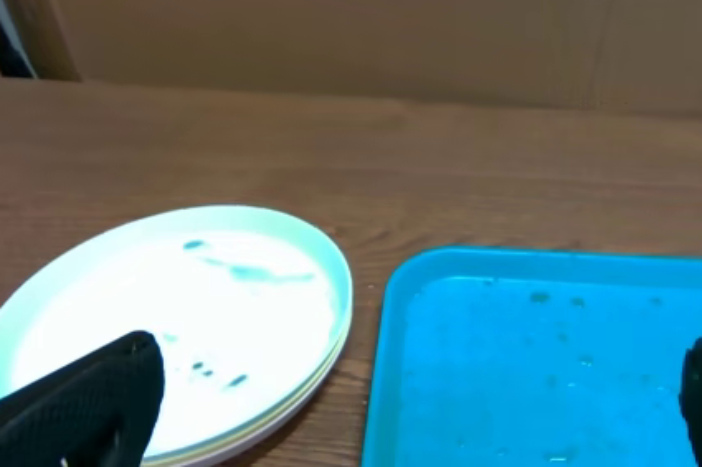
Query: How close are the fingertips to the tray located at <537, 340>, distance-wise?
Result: Approximately 0.233 meters.
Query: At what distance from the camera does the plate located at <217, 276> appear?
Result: Approximately 0.336 meters.
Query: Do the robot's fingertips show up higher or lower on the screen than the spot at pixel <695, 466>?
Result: Higher.
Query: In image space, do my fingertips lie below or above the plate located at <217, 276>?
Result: Below.
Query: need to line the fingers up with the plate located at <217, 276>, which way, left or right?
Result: Left.
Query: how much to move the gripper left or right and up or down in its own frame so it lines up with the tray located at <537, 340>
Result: 0.066 meters right and 0.151 meters down.
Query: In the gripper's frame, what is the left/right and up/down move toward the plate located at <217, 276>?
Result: 0.129 meters left and 0.135 meters down.
